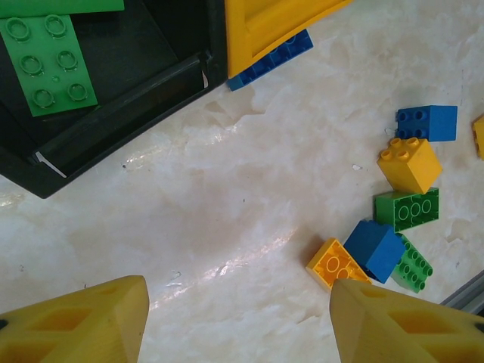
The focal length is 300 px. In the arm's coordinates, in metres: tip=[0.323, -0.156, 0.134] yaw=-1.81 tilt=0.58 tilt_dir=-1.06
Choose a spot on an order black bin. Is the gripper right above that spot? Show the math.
Order black bin: at (128, 113)
Where the gripper would land: (162, 223)
Error right in the image ≈ -0.024 m
Error up in the image ≈ 0.065 m
Image right, in the arm's axes = (cos(yaw), sin(yaw)) = (cos(-1.81), sin(-1.81)) = (-0.237, -0.972)
Image up, in the arm's axes = (-sin(yaw), cos(yaw)) = (0.972, -0.237)
Move = error right * image right + error up * image up = -0.024 * (-0.237, -0.972) + 0.065 * (0.972, -0.237) = (0.069, 0.008) m
Goal = tip + move = (0.323, -0.156) + (0.069, 0.008) = (0.392, -0.148) m
Length of the move = sqrt(0.069^2 + 0.008^2) = 0.069 m
Lined up (within 0.02 m)? 0.069 >= 0.02, so no
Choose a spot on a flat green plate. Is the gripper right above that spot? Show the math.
Flat green plate: at (49, 64)
Where the gripper would land: (162, 223)
Error right in the image ≈ -0.060 m
Error up in the image ≈ 0.089 m
Image right, in the arm's axes = (cos(yaw), sin(yaw)) = (cos(-1.81), sin(-1.81)) = (-0.237, -0.972)
Image up, in the arm's axes = (-sin(yaw), cos(yaw)) = (0.972, -0.237)
Move = error right * image right + error up * image up = -0.060 * (-0.237, -0.972) + 0.089 * (0.972, -0.237) = (0.101, 0.037) m
Goal = tip + move = (0.323, -0.156) + (0.101, 0.037) = (0.424, -0.119) m
Length of the move = sqrt(0.101^2 + 0.037^2) = 0.108 m
Lined up (within 0.02 m)? 0.108 >= 0.02, so no
